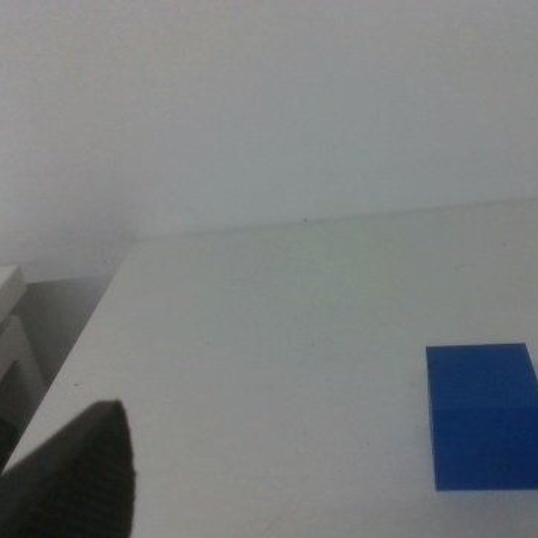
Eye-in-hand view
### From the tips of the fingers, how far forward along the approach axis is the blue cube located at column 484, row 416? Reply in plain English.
That'd be 15.8 cm.

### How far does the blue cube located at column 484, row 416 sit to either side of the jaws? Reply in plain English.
About 6.9 cm right, I think.

